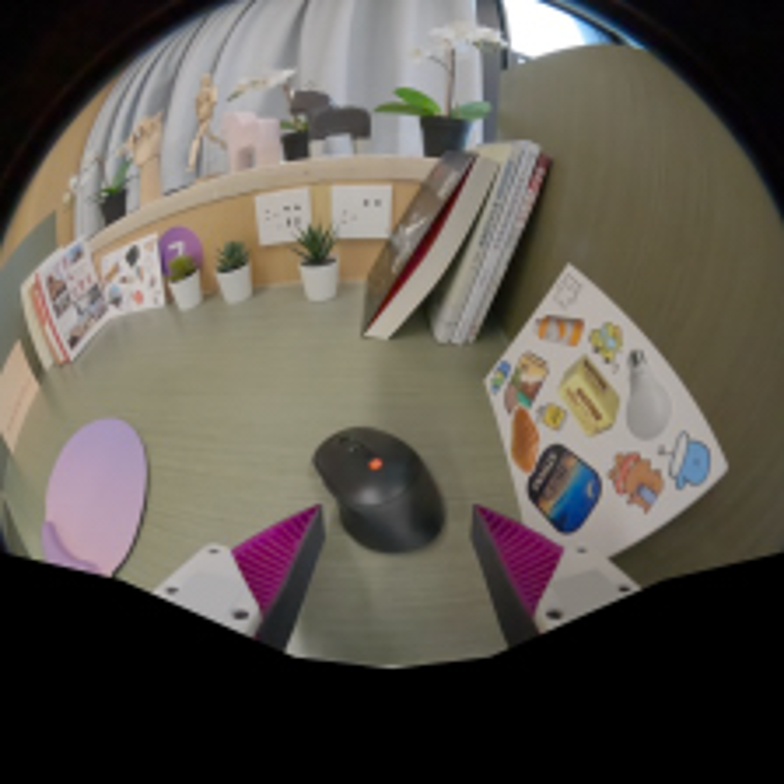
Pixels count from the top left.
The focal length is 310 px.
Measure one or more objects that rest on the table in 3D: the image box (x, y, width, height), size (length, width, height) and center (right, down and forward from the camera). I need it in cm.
- black computer mouse: [312, 427, 132, 126]; [9.7, 6.3, 4.0]; [-1.0, 6.7, 20.4] cm

